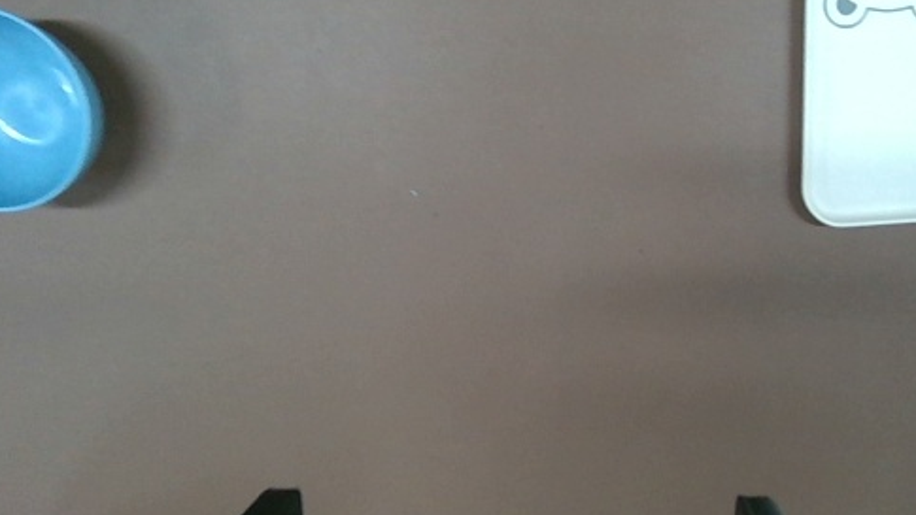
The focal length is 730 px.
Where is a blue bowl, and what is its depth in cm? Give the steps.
Location: (29, 110)
Endpoints: (29, 23), (29, 208)
Apparent size = 208 − 23 = 185 px
Physical size ≈ 12.5 cm
Distance from the camera = focal length × physical size / apparent size = 730 × 12.5 / 185 = 49.3 cm
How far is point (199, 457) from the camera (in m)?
0.600
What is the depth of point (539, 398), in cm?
61.0
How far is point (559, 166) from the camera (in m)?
0.571
